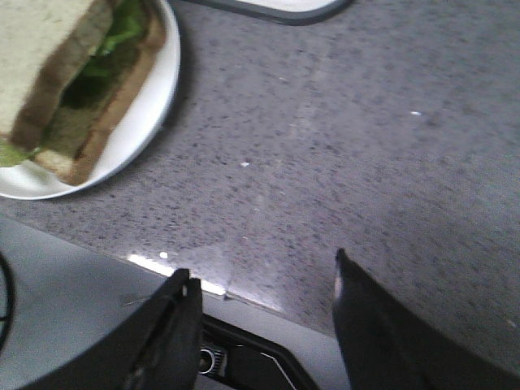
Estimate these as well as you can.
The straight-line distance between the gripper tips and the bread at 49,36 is 8 in.
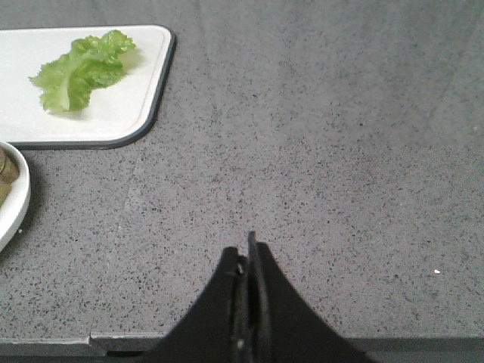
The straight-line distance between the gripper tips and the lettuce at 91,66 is 17 in.
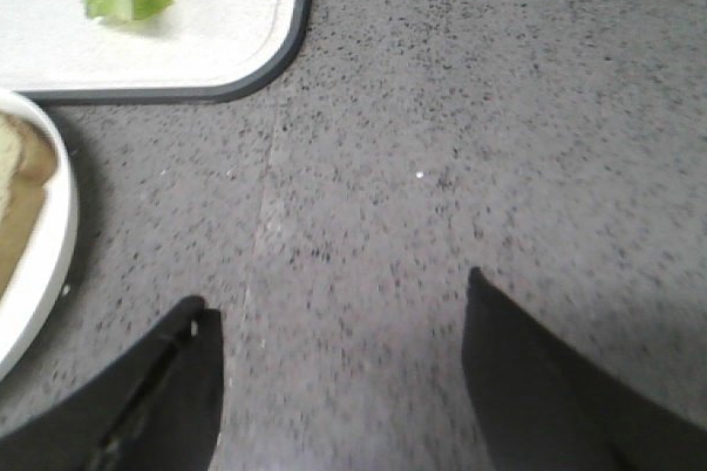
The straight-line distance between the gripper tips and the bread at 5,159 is 9 in.
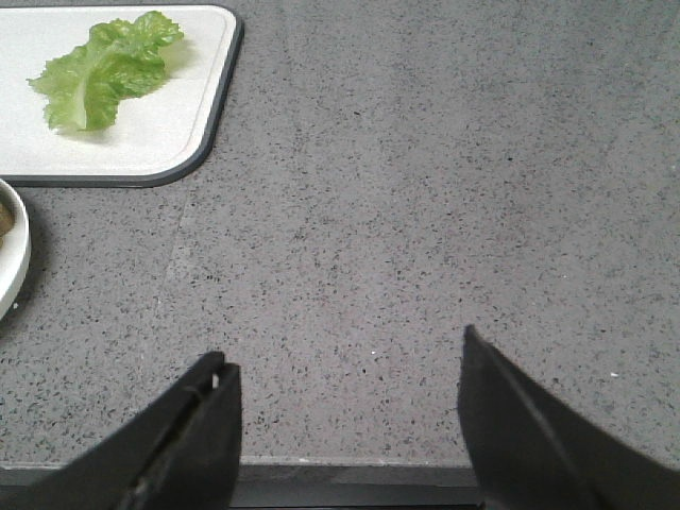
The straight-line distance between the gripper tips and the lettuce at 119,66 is 17 in.
